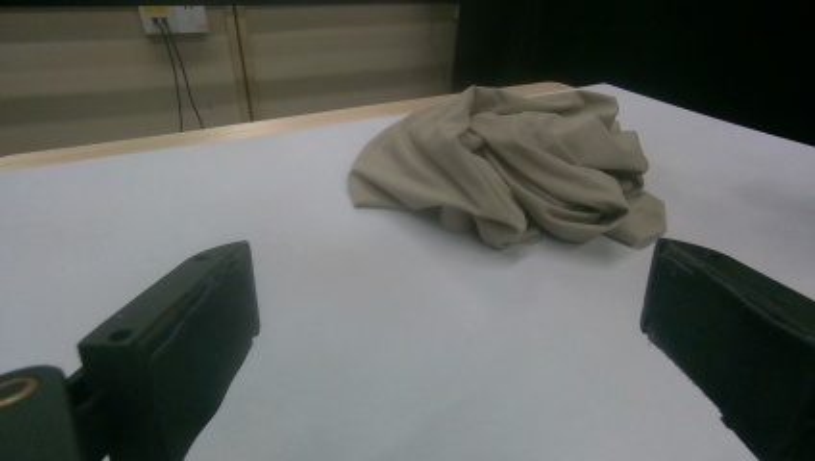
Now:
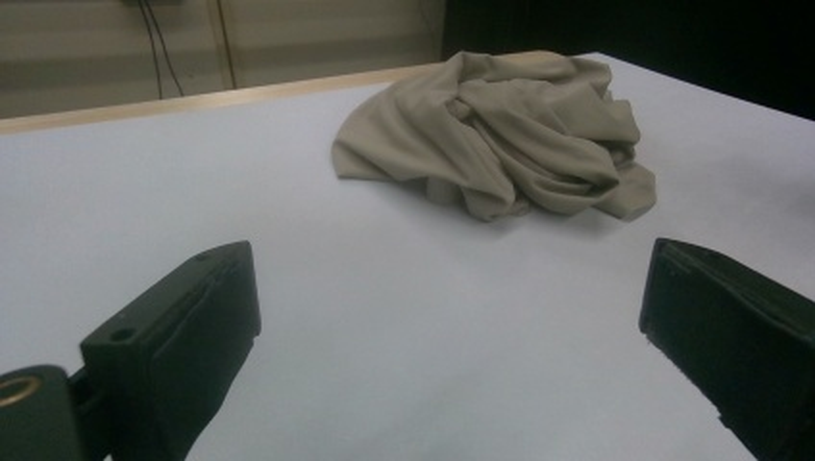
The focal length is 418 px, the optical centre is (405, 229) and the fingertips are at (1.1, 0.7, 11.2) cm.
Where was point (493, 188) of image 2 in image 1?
[505, 217]
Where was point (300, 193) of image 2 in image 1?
[317, 221]
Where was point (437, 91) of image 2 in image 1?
[449, 123]
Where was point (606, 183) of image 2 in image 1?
[616, 212]
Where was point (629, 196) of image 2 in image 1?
[639, 224]
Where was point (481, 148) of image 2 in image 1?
[493, 178]
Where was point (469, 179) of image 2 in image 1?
[482, 208]
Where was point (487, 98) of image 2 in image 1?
[498, 130]
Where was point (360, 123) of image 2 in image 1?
[375, 154]
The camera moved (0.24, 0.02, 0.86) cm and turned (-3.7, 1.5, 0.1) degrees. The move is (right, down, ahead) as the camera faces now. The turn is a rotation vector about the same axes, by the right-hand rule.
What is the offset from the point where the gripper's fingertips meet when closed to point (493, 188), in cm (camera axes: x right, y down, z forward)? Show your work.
Match in image 1: (505, 217)
Lens distortion: small
Corrected for the turn = (505, 217) rotated by (3.7, -1.5, -0.1) degrees = (494, 190)
Parallax in y = 190 - 188 = 2 px, too small to triangulate
Depth by eye ≈ 26.4 cm
Right of the camera = (x - centre x) * depth / focal length = (493 - 405) * 26.4 / 418 = 5.6 cm
Down from the camera = (y - centre y) * depth / focal length = (188 - 229) * 26.4 / 418 = -2.6 cm
From the fingertips = (right, down, depth) - fingertips = (5.6, -2.6, 26.4) - (1.1, 0.7, 11.2) = (4.5, -3.3, 15.2) cm
Is that point where the fingertips would close? no
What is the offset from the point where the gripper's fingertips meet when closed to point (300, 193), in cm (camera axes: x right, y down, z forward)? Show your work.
Match in image 1: (317, 221)
Lens distortion: small
Corrected for the turn = (317, 221) rotated by (3.7, -1.5, -0.1) degrees = (305, 194)
Parallax in x = 305 - 300 = 5 px, too small to triangulate
Depth by eye ≈ 29.4 cm
Right of the camera = (x - centre x) * depth / focal length = (300 - 405) * 29.4 / 418 = -7.4 cm
Down from the camera = (y - centre y) * depth / focal length = (193 - 229) * 29.4 / 418 = -2.5 cm
From the fingertips = (right, down, depth) - fingertips = (-7.4, -2.5, 29.4) - (1.1, 0.7, 11.2) = (-8.5, -3.2, 18.2) cm
Is that point where the fingertips would close? no
